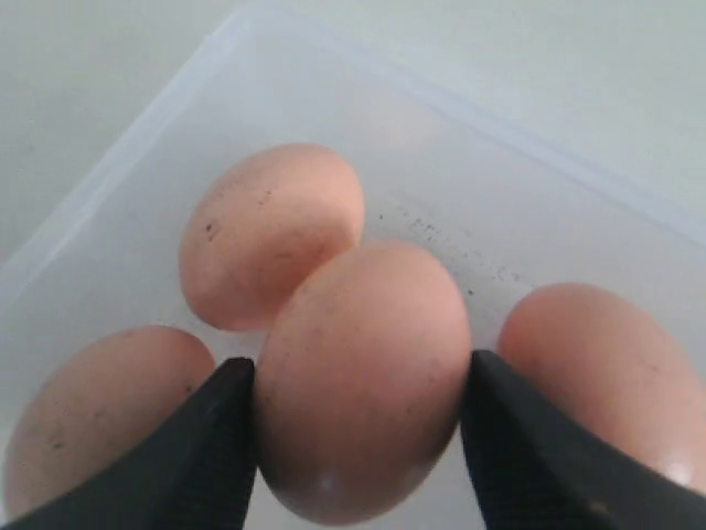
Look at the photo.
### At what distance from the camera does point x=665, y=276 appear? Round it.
16 cm

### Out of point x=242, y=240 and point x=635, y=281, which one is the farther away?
point x=635, y=281

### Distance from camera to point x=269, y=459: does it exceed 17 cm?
no

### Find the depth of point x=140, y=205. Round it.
18 cm

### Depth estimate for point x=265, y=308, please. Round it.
13 cm

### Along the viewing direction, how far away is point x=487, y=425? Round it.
10 cm

